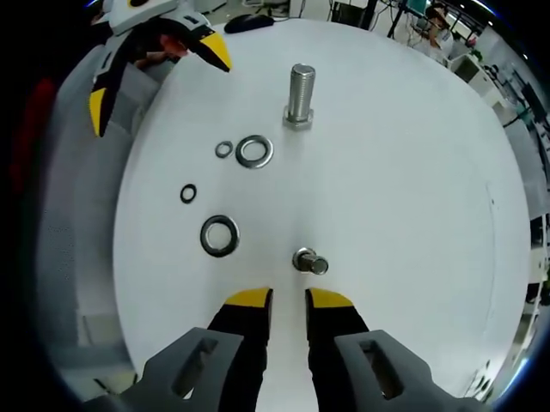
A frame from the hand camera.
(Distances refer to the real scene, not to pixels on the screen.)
<question>The spot at (397, 99) and the spot at (409, 103): distance?</question>
<answer>2.4 centimeters</answer>
<question>The spot at (135, 142) and the spot at (418, 130): distance?</question>
<answer>37.8 centimeters</answer>
<question>The spot at (348, 169) and the spot at (428, 194): distance?</question>
<answer>10.5 centimeters</answer>
<question>How far is the spot at (290, 193) from me, looking through this camera?</question>
<answer>15.5 centimeters</answer>
